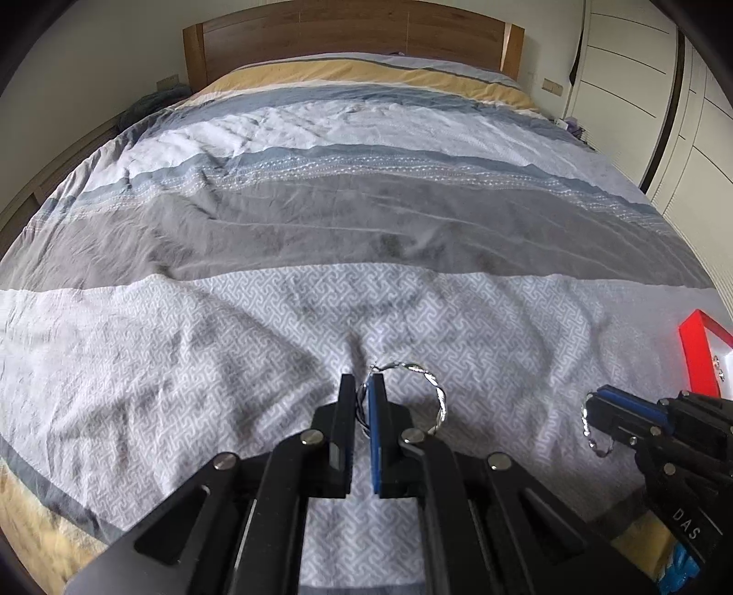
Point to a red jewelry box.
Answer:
(701,352)

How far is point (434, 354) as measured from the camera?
150 mm

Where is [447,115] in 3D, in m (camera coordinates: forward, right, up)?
(0.513, 0.193, 0.441)

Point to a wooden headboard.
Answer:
(352, 36)

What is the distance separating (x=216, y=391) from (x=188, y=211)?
0.678 feet

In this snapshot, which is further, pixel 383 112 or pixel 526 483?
pixel 383 112

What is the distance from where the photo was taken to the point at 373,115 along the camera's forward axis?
46.5 cm

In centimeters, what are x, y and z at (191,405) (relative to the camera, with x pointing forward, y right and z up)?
(12.2, -9.0, -5.1)

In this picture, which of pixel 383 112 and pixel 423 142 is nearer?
pixel 423 142

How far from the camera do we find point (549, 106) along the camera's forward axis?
46.75 inches

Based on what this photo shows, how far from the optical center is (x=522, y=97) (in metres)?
0.845

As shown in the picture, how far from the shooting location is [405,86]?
0.760 meters

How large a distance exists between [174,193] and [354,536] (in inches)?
14.66

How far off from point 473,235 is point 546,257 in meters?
0.072

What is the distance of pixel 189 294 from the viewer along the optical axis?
0.537ft

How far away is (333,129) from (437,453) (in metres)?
0.470

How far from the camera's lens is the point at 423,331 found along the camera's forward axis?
0.519ft

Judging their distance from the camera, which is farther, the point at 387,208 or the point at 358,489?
the point at 387,208

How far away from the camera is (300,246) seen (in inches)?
7.75
